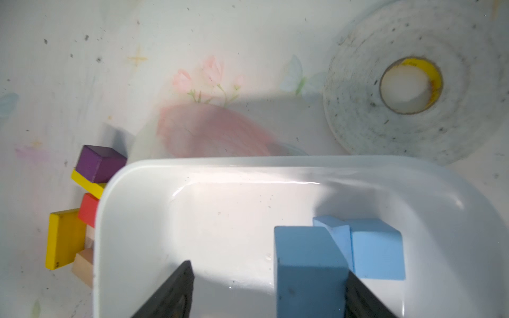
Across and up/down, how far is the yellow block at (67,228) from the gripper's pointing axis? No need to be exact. Left: 219mm, down: 64mm
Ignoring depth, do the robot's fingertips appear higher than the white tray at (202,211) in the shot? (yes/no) No
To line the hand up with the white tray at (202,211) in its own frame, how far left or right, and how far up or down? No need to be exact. Left: 57mm, down: 32mm
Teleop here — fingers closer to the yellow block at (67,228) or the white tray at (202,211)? The white tray
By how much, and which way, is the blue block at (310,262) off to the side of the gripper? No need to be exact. Right: 20mm
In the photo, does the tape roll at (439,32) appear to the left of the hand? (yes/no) No
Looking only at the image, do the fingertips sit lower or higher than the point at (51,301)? Higher
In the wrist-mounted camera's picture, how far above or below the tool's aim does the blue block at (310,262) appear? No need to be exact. Up: 24mm
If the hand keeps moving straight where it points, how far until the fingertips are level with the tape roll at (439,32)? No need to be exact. 105mm
